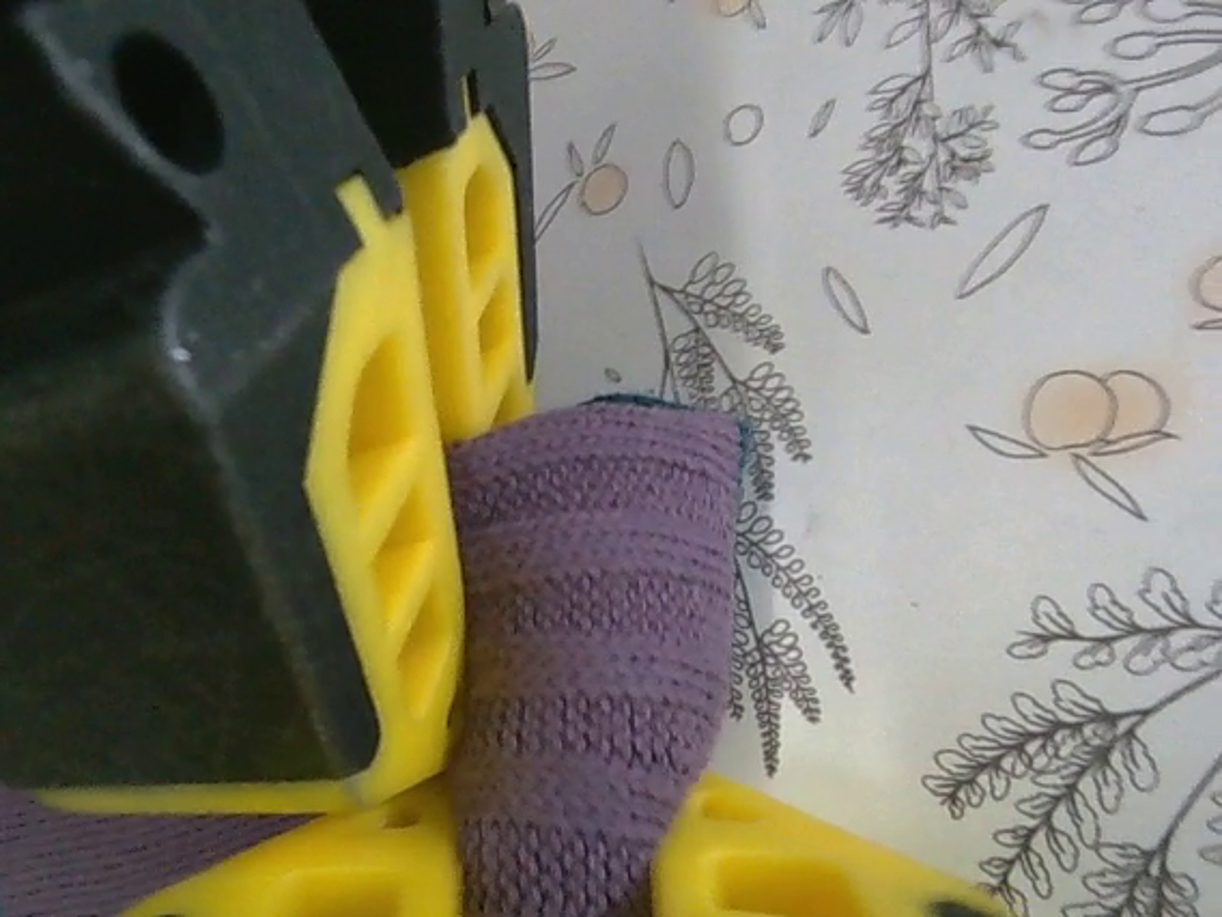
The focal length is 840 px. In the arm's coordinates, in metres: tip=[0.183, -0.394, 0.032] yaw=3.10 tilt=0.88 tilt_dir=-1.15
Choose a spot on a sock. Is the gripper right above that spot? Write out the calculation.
Sock: pixel (592, 509)
Where the gripper would land: (557, 816)
Error right in the picture ≈ 0.014 m
Error up in the picture ≈ 0.029 m
Picture right, in the arm's axes = (cos(yaw), sin(yaw)) = (cos(3.10), sin(3.10)) = (-0.999, 0.042)
Picture up, in the arm's axes = (-sin(yaw), cos(yaw)) = (-0.042, -0.999)
Move = error right × picture right + error up × picture up = 0.014 × (-0.999, 0.042) + 0.029 × (-0.042, -0.999) = (-0.015, -0.028) m
Target = tip + move = (0.183, -0.394) + (-0.015, -0.028) = (0.168, -0.422) m
Distance to move = √((-0.015)² + (-0.028)²) = 0.032 m
Lined up (within 0.02 m)? 0.032 ≥ 0.02, so no
